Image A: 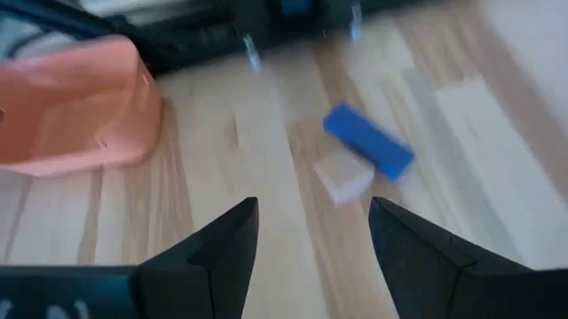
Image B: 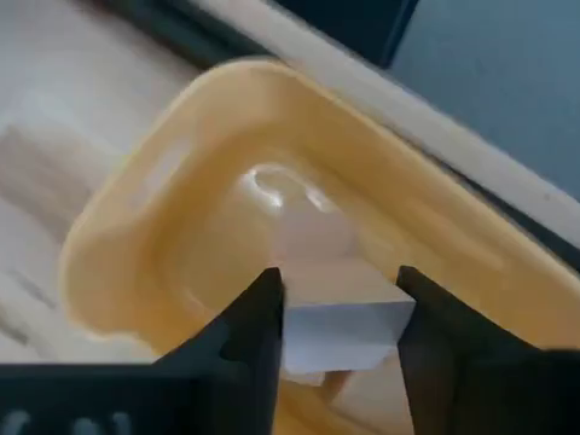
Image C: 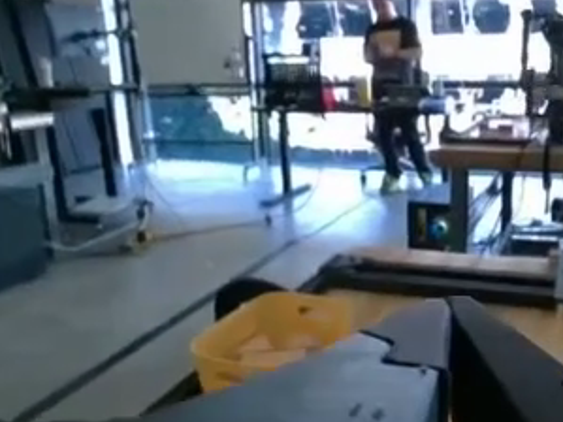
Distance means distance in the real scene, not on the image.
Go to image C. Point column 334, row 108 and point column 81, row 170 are 183.0 centimeters apart.
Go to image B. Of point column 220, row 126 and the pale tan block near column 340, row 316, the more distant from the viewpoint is point column 220, row 126.
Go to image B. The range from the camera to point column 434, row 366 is 7.4 centimeters.
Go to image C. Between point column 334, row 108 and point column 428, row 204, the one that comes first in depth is point column 428, row 204.
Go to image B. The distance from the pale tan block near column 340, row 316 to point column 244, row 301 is 2.2 centimeters.
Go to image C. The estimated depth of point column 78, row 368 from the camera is 252.2 centimeters.
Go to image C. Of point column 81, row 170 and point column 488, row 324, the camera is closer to point column 488, row 324.
